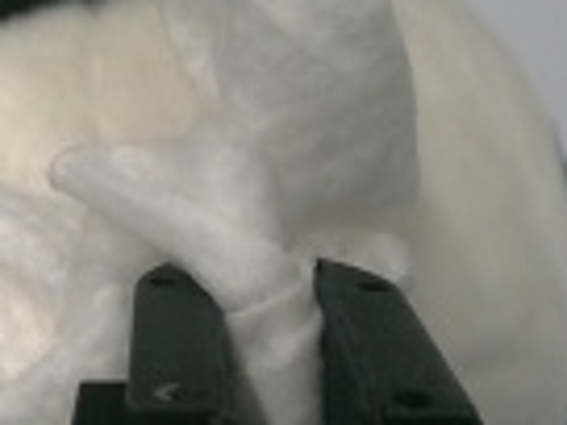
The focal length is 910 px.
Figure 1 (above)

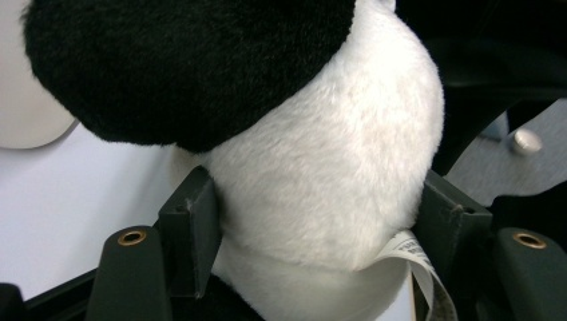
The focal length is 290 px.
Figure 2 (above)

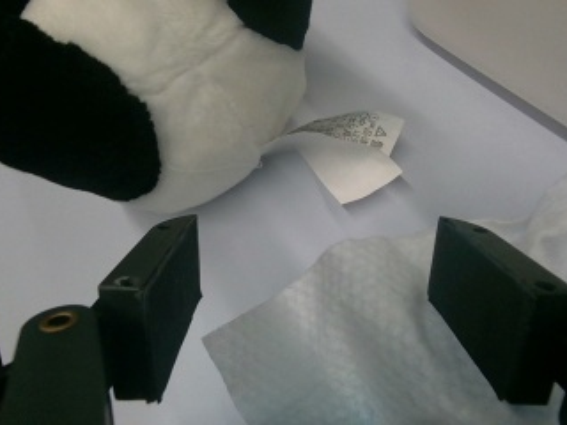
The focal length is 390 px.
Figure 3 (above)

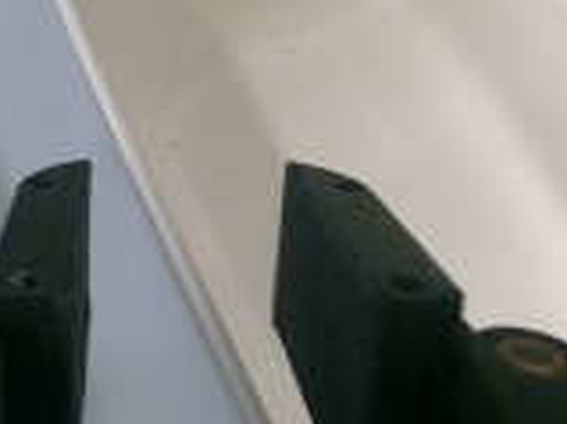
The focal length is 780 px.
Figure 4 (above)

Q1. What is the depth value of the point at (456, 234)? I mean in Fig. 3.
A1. 90 millimeters

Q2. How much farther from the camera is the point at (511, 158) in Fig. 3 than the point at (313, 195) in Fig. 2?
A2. 118 millimeters

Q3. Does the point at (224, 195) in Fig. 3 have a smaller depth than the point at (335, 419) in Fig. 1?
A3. no

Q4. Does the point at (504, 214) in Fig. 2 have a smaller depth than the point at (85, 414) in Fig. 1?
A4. no

